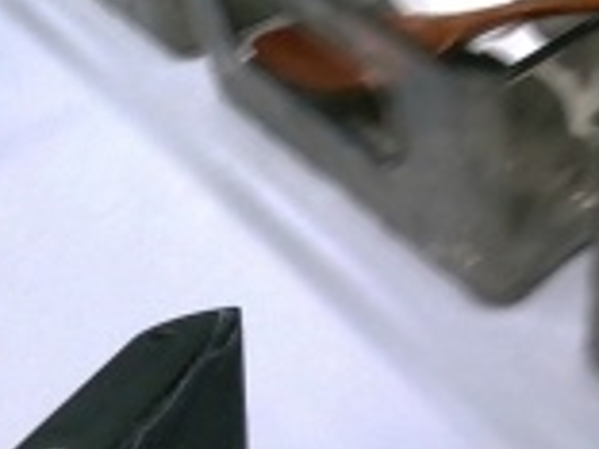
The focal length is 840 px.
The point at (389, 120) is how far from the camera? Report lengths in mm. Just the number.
211
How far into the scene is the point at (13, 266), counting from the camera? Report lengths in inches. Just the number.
10.8
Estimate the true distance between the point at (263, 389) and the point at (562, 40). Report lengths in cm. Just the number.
11.5
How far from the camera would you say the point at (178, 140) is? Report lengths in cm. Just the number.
30.3
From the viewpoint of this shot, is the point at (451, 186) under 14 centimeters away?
No.
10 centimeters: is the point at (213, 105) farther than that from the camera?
Yes.
